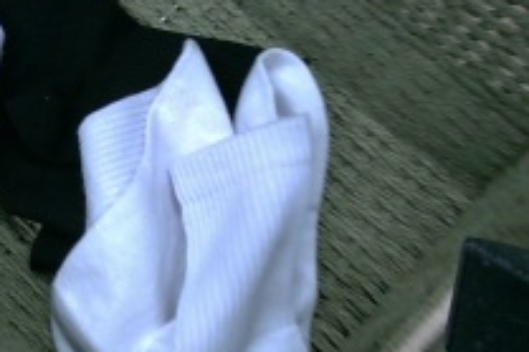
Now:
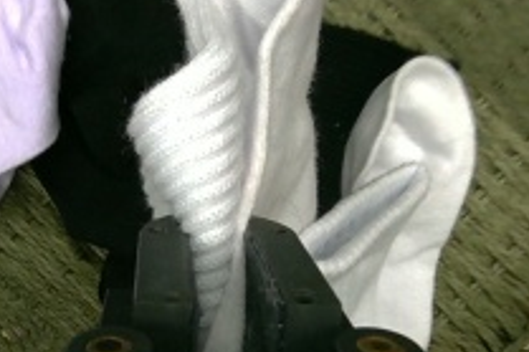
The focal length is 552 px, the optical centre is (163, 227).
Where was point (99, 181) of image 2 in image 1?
[31, 169]
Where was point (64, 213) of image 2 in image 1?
[0, 193]
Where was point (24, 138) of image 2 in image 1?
out of view
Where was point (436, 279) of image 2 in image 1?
[321, 242]
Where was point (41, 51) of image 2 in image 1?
out of view
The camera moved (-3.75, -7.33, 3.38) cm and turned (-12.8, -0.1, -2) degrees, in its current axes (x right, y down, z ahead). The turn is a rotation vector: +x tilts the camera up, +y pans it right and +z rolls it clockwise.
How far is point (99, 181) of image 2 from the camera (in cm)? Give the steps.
In image 1: (31, 169)
Lens distortion: small
With the camera's turn undone = (31, 169) rotated by (12.8, 0.1, 2) degrees = (30, 34)
Shift in y = 34 - 181 = -147 px
Pixels from centre = 34 - 227 = -193 px
Depth = (focal length · move down - pixels from centre · move ahead) / shift = (552 · (-7.33) - (-193) · 3.38) / (-147) = (-4046.16 - (-652.34)) / (-147) = -3393.82 / (-147) = 23.1 cm
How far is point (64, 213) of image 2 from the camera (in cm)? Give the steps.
In image 1: (0, 193)
Lens distortion: small
With the camera's turn undone = (0, 193) rotated by (12.8, 0.1, 2) degrees = (-2, 59)
Shift in y = 59 - 213 = -154 px
Pixels from centre = 59 - 227 = -168 px
Depth = (focal length · move down - pixels from centre · move ahead) / shift = (552 · (-7.33) - (-168) · 3.38) / (-154) = (-4046.16 - (-567.84)) / (-154) = -3478.32 / (-154) = 22.6 cm
